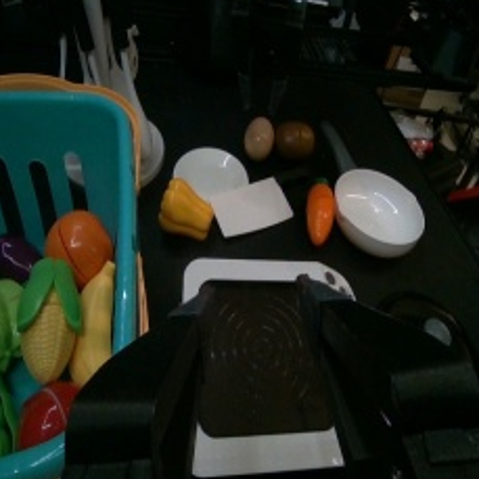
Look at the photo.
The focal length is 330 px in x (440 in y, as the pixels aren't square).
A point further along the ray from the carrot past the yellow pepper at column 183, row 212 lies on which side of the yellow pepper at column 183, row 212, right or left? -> left
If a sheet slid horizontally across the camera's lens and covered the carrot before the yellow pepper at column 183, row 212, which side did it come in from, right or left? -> right
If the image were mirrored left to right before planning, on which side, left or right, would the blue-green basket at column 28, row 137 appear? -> right
